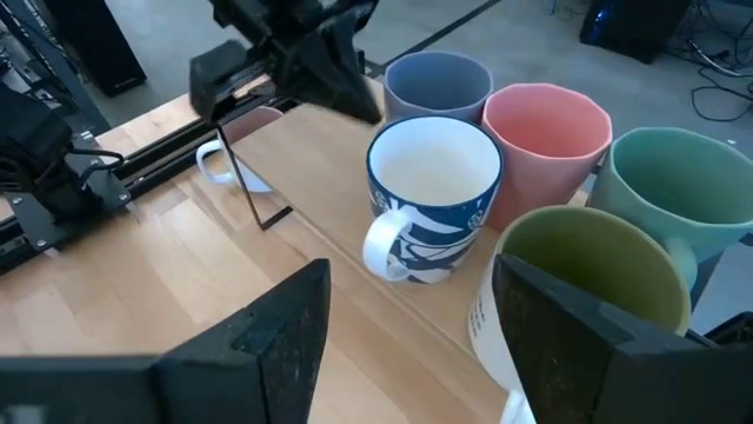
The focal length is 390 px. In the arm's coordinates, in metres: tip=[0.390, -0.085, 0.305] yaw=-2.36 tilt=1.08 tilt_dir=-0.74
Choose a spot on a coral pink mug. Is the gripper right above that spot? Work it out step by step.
Coral pink mug: pixel (547, 124)
Where the gripper would land: below the image
Offset right in the image ~ 0.112 m
Offset up in the image ~ 0.186 m
Image right, in the arm's axes = (cos(yaw), sin(yaw)) = (cos(-2.36), sin(-2.36)) = (-0.710, -0.704)
Image up, in the arm's axes = (-sin(yaw), cos(yaw)) = (0.704, -0.710)
Move = offset right * image right + offset up * image up = 0.112 * (-0.710, -0.704) + 0.186 * (0.704, -0.710) = (0.051, -0.211) m
Goal = tip + move = (0.390, -0.085) + (0.051, -0.211) = (0.441, -0.296) m
Length of the move = sqrt(0.051**2 + (-0.211)**2) = 0.217 m
Lined up (within 0.02 m)? 0.217 >= 0.02, so no
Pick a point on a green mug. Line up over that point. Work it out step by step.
Green mug: pixel (673, 184)
Where the gripper would land: below the image
Offset right in the image ~ 0.183 m
Offset up in the image ~ 0.127 m
Image right, in the arm's axes = (cos(yaw), sin(yaw)) = (cos(-2.36), sin(-2.36)) = (-0.710, -0.704)
Image up, in the arm's axes = (-sin(yaw), cos(yaw)) = (0.704, -0.710)
Move = offset right * image right + offset up * image up = 0.183 * (-0.710, -0.704) + 0.127 * (0.704, -0.710) = (-0.041, -0.219) m
Goal = tip + move = (0.390, -0.085) + (-0.041, -0.219) = (0.349, -0.304) m
Length of the move = sqrt((-0.041)**2 + (-0.219)**2) = 0.223 m
Lined up before moving (within 0.02 m)? 0.223 >= 0.02, so no
